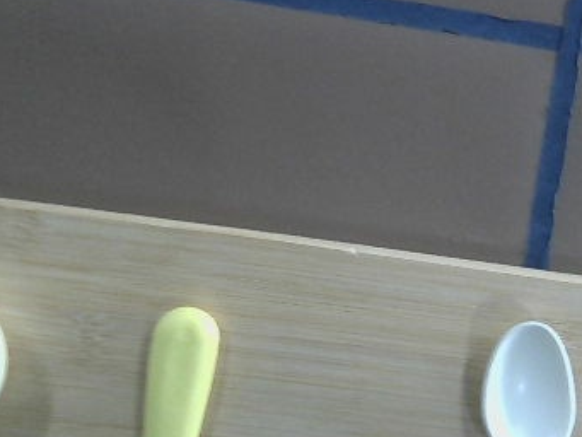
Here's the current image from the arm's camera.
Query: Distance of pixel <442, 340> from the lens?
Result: About 11.1 in.
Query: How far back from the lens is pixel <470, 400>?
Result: About 11.1 in.
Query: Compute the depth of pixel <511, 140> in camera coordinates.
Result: About 11.7 in.
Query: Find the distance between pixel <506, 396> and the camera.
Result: About 10.8 in.
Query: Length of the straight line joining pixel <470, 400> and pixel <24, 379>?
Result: About 6.2 in.
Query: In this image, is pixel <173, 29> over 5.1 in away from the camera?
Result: Yes.
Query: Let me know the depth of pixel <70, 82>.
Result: About 11.8 in.
